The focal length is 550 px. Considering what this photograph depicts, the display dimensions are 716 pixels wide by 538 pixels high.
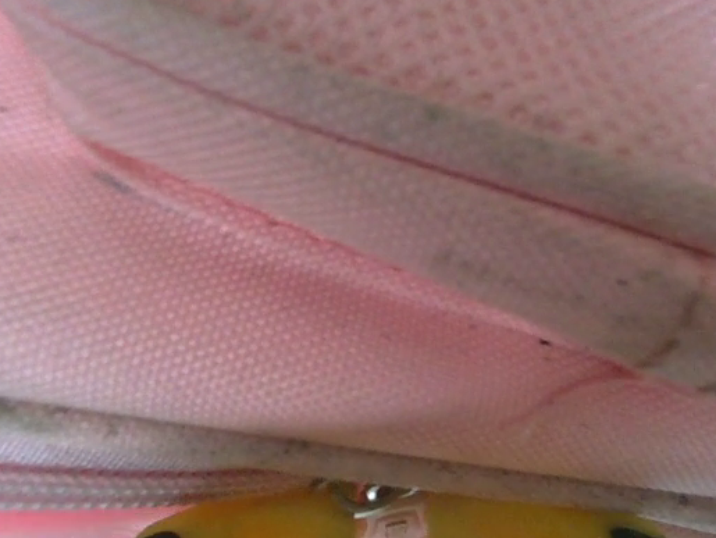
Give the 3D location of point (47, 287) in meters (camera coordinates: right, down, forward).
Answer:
(-0.031, 0.002, 0.055)

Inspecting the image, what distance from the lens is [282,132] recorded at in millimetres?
52

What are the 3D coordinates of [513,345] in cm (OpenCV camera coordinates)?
(1.8, 0.9, 6.1)

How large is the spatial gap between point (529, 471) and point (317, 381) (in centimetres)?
2.8

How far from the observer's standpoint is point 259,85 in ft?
0.163

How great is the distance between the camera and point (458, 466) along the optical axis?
64mm

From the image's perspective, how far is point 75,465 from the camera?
0.205 feet

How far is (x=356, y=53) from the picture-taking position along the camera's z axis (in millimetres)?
48

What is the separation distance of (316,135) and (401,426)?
33 mm

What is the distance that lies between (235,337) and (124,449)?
0.019 meters

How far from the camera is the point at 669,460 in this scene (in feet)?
0.202

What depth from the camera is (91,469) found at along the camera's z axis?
0.063 meters

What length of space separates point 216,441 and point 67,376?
0.017 m

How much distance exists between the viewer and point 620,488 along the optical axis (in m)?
0.065

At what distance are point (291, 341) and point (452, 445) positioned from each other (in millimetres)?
23

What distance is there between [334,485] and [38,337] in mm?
41

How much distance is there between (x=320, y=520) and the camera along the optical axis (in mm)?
66

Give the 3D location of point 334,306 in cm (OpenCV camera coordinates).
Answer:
(-0.2, 0.4, 5.8)
